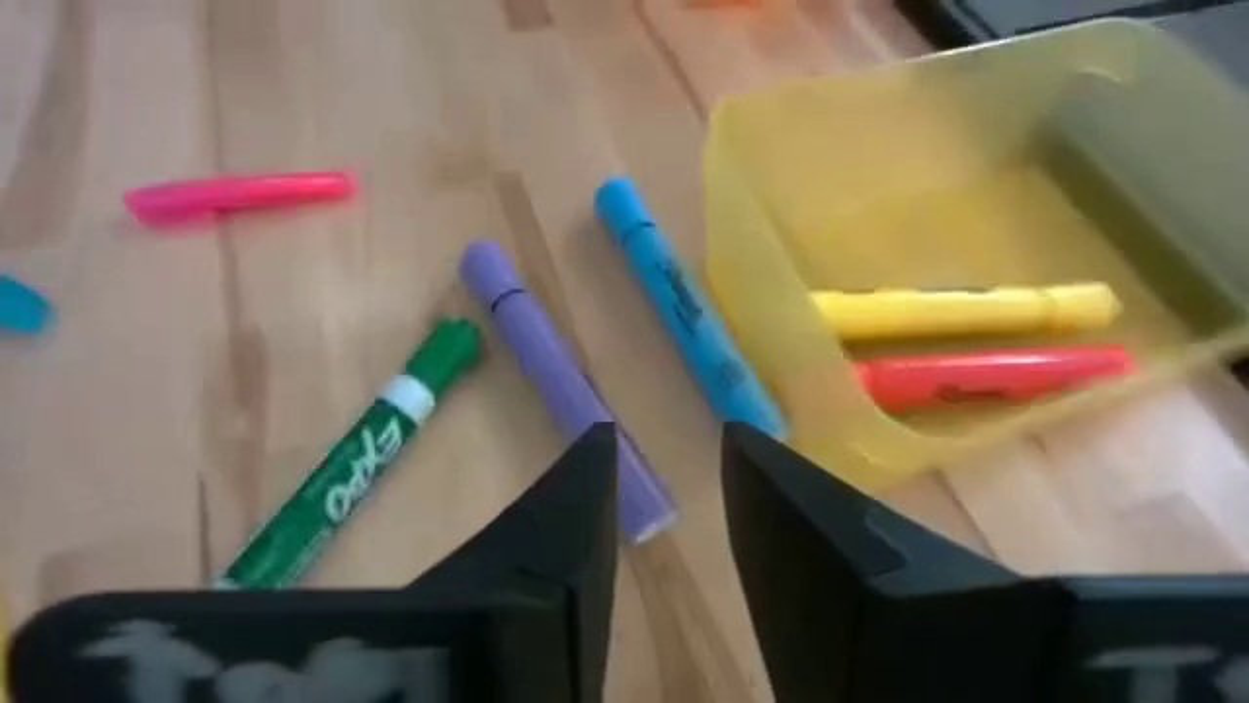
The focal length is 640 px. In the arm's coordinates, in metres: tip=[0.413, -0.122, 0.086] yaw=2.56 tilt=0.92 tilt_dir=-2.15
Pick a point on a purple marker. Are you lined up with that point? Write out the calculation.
Purple marker: pixel (563, 391)
Where the gripper would land if lowered vertically: (655, 579)
Offset right in the picture ≈ -0.029 m
Offset up in the picture ≈ 0.054 m
Picture right, in the arm's axes = (cos(yaw), sin(yaw)) = (cos(2.56), sin(2.56)) = (-0.836, 0.549)
Picture up, in the arm's axes = (-sin(yaw), cos(yaw)) = (-0.549, -0.836)
Move = offset right × picture right + offset up × picture up = -0.029 × (-0.836, 0.549) + 0.054 × (-0.549, -0.836) = (-0.005, -0.061) m
Target = tip + move = (0.413, -0.122) + (-0.005, -0.061) = (0.408, -0.183) m
Distance to move = √((-0.005)² + (-0.061)²) = 0.061 m
Lined up (within 0.02 m)? 0.061 ≥ 0.02, so no
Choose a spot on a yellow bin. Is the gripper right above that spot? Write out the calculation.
Yellow bin: pixel (783, 159)
Where the gripper would land if lowered vertically: (655, 579)
Offset right in the picture ≈ 0.048 m
Offset up in the picture ≈ 0.139 m
Picture right, in the arm's axes = (cos(yaw), sin(yaw)) = (cos(2.56), sin(2.56)) = (-0.836, 0.549)
Picture up, in the arm's axes = (-sin(yaw), cos(yaw)) = (-0.549, -0.836)
Move = offset right × picture right + offset up × picture up = 0.048 × (-0.836, 0.549) + 0.139 × (-0.549, -0.836) = (-0.116, -0.090) m
Target = tip + move = (0.413, -0.122) + (-0.116, -0.090) = (0.297, -0.212) m
Distance to move = √((-0.116)² + (-0.090)²) = 0.147 m
Lined up (within 0.02 m)? 0.147 ≥ 0.02, so no
